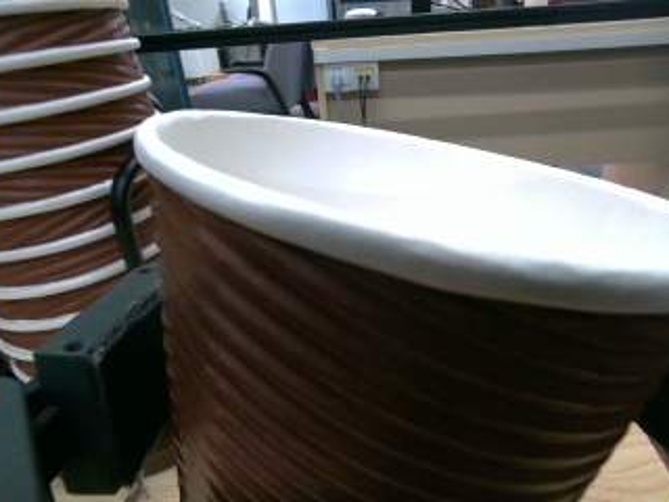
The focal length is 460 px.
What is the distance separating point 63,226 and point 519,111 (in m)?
1.50

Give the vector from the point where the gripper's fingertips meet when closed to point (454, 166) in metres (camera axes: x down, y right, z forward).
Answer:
(-0.030, 0.019, 0.012)

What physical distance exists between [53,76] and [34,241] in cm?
5.3

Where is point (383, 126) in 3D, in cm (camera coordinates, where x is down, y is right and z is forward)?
(-40.8, 16.3, 148.3)

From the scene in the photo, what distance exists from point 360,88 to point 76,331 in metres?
1.46

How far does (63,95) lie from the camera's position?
142 mm

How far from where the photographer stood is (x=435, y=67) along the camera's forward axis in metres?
1.38

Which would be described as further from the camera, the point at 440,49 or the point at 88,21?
the point at 440,49

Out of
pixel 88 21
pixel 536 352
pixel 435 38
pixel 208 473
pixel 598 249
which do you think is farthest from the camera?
pixel 435 38

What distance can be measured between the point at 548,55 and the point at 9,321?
1.52 meters

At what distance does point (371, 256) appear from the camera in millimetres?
44

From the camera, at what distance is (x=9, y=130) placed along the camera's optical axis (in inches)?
5.43

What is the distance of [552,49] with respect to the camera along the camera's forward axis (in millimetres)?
1303

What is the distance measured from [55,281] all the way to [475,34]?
1416 mm

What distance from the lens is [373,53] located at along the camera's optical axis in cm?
137.4

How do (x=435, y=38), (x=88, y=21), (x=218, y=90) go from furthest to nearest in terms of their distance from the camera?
1. (x=218, y=90)
2. (x=435, y=38)
3. (x=88, y=21)

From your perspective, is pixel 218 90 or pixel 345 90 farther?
pixel 218 90

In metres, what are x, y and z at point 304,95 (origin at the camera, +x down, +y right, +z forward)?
(-1.119, -0.212, 3.271)

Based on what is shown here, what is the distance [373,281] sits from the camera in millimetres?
45

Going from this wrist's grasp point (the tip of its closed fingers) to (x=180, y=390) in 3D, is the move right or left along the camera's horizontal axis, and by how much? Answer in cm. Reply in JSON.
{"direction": "left", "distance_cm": 3.6}

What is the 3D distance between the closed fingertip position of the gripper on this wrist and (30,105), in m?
0.12

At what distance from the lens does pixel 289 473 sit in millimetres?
58

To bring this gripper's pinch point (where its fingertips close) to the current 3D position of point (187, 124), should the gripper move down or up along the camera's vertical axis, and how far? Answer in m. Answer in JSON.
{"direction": "up", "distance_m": 0.030}

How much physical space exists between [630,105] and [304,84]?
2.31m

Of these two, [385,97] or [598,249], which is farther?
[385,97]

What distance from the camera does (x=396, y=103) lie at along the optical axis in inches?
56.80

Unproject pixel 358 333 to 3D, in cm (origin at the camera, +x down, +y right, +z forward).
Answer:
(0.9, 0.3, 4.8)
